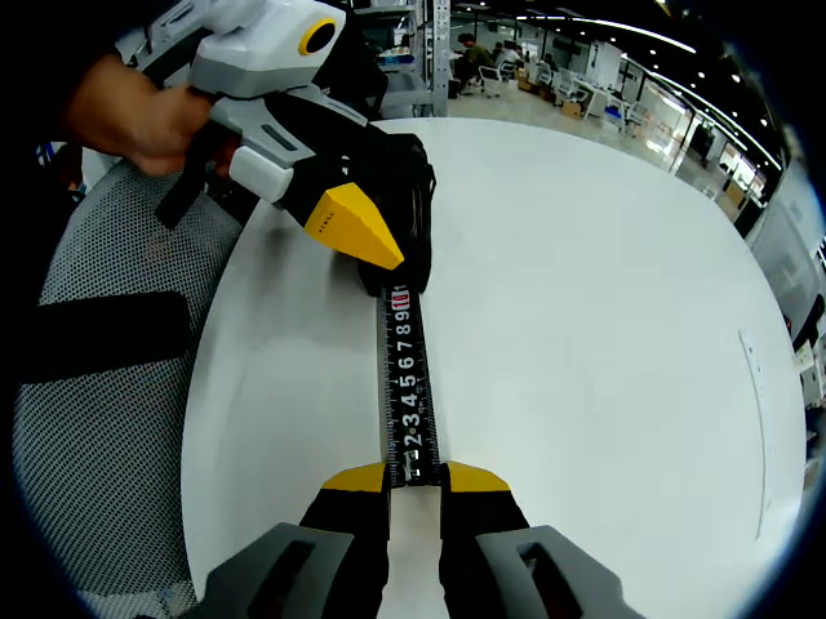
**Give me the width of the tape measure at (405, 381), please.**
21 millimeters.

